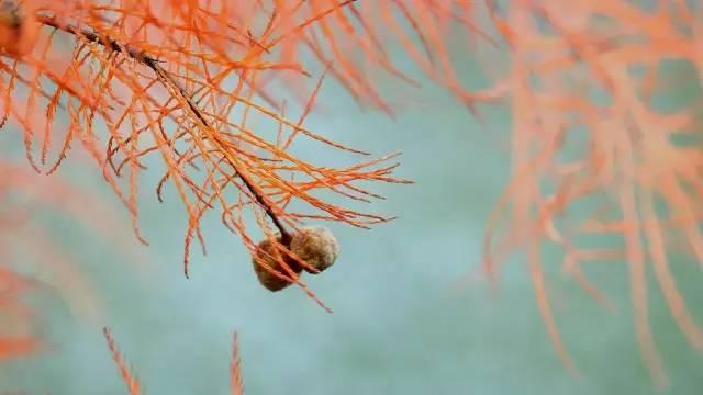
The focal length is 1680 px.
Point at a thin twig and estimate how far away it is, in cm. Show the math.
Position in the image: (170, 87)
Edge pixels: (38, 14), (289, 234)
Apparent size = sqrt((289 - 38)**2 + (234 - 14)**2) = 334 px
Real size ~ 17.1 cm
Distance = focal length * real size / apparent size = 1680 * 17.1 / 334 = 86.0 cm
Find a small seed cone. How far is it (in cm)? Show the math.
Position in the image: (274, 263)
Edge pixels: (260, 243), (283, 288)
Apparent size = sqrt((283 - 260)**2 + (288 - 243)**2) = 51 px
Real size ~ 2.8 cm
Distance = focal length * real size / apparent size = 1680 * 2.8 / 51 = 92.2 cm
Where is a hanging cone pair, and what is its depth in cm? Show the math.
Position in the image: (300, 247)
Edge pixels: (255, 272), (336, 240)
Apparent size = sqrt((336 - 255)**2 + (272 - 240)**2) = 87 px
Real size ~ 4.8 cm
Distance = focal length * real size / apparent size = 1680 * 4.8 / 87 = 92.7 cm
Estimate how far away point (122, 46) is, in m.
0.864
